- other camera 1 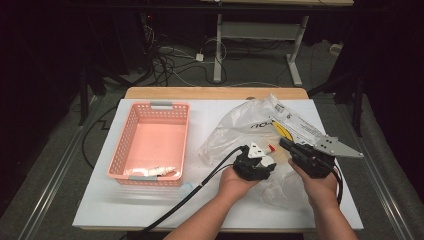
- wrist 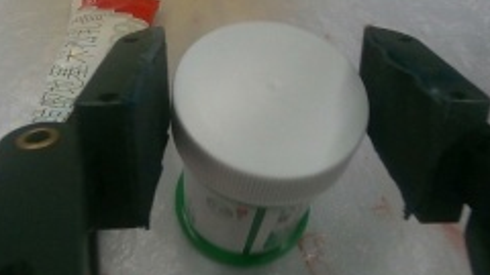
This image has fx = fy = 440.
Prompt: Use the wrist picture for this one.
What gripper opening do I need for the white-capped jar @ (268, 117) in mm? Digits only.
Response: 32

